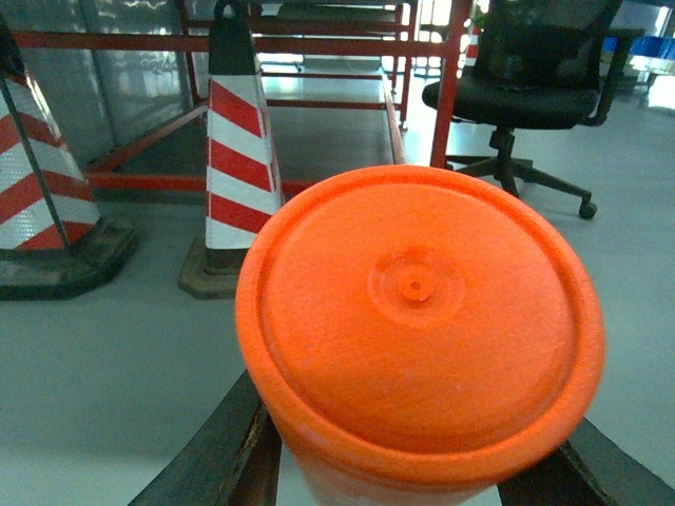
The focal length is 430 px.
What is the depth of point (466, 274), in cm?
6.3
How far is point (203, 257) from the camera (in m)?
1.196
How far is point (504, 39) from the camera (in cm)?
153.5
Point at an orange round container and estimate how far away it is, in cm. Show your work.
Pixel: (421, 328)
Edge pixels: (264, 405), (573, 251)
Size in pixels = √((573 - 264)² + (405 - 251)²) = 345 px
Physical size ≈ 5.1 cm
Distance = focal length · physical size / size in pixels = 430 · 5.1 / 345 = 6.4 cm
